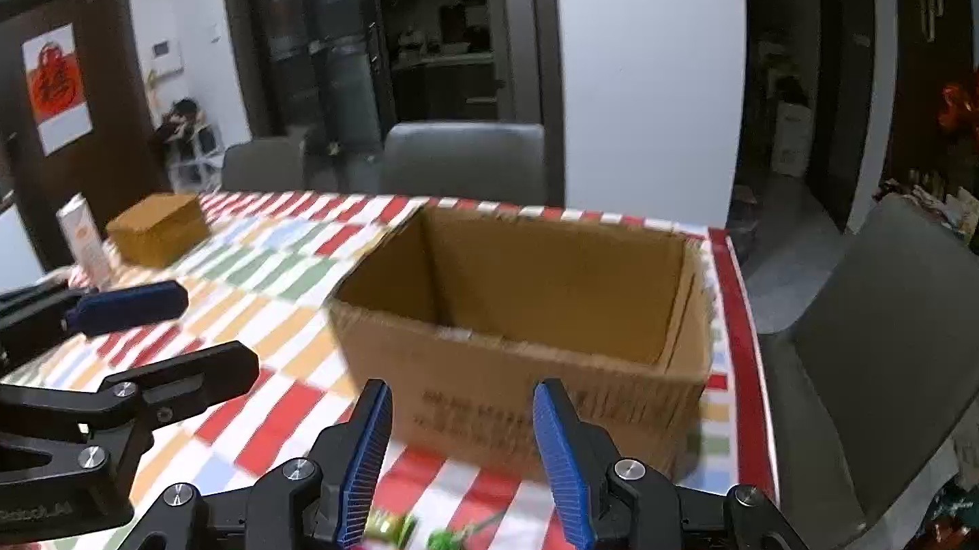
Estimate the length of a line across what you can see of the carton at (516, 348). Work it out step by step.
Physical size ≈ 19.7 cm
Endpoints: (505, 471), (529, 217)
Size in the image = sqrt((529 - 505)^2 + (471 - 217)^2) = 255 px
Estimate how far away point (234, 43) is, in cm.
162.6
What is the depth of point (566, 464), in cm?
8.3
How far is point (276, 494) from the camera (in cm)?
6.8
